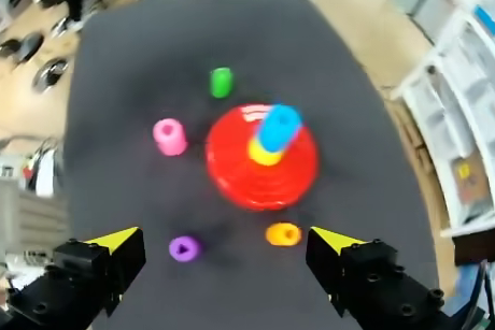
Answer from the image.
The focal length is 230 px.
Which side of the image is free of the pink cylinder @ [168, 131], left or right? Answer in JSON.
Answer: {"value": "right"}
If this image loads line by line from the top down, which of the pink cylinder @ [168, 131] or the green cylinder @ [221, 75] appears on screen first? Answer in JSON.
Answer: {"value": "the green cylinder"}
